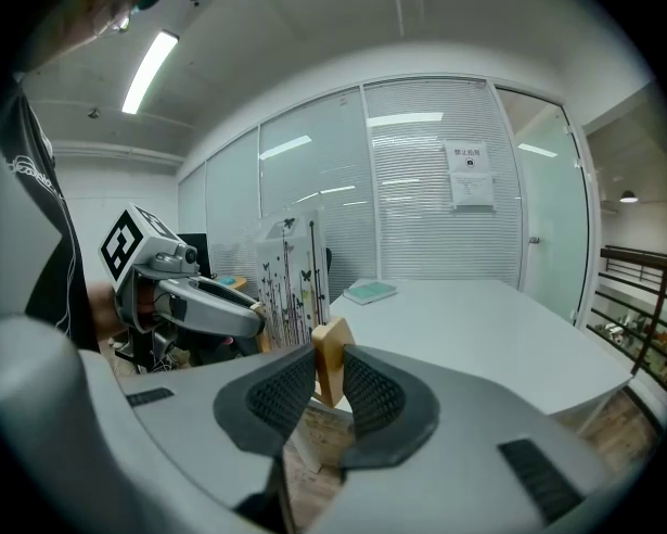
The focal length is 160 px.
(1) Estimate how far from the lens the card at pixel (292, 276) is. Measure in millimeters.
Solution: roughly 115 mm
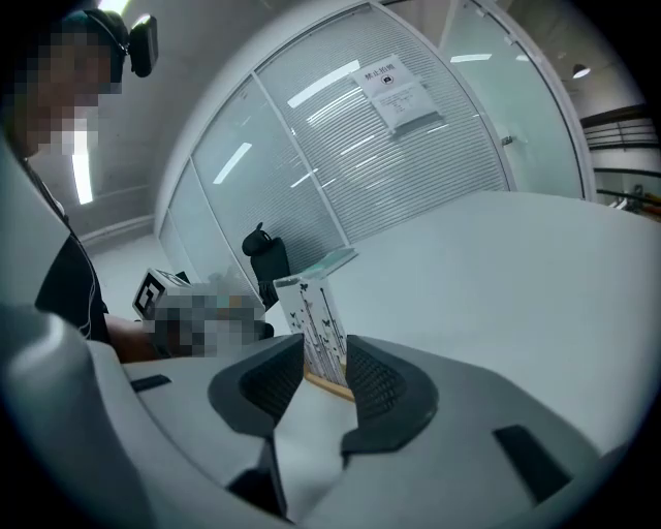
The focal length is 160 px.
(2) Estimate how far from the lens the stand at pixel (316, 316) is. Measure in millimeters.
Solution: roughly 150 mm
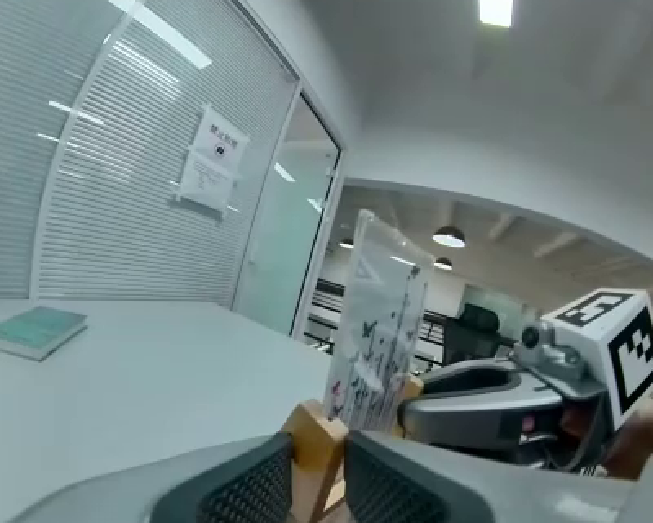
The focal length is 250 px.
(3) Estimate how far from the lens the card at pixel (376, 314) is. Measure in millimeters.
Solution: roughly 114 mm
